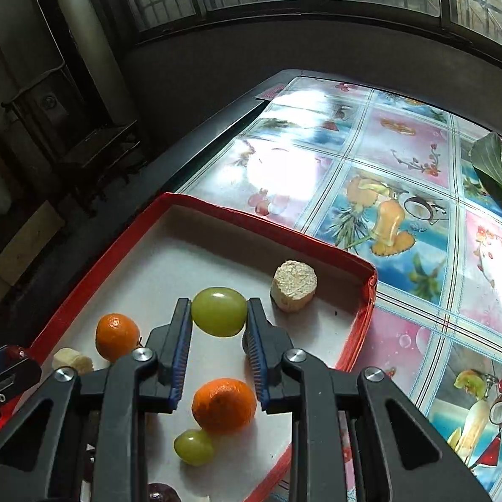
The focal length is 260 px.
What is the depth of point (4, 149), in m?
1.18
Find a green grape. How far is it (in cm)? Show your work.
Location: (218, 309)
Endpoints: (191, 312), (246, 312)
Span in pixels = 246 - 191 = 55 px
Physical span ≈ 2.4 cm
Distance from the camera = focal length · physical span / span in pixels = 260 · 2.4 / 55 = 11.3 cm
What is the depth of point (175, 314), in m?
0.10
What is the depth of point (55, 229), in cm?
139.4
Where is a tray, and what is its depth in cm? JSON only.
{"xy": [183, 246], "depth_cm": 22.7}
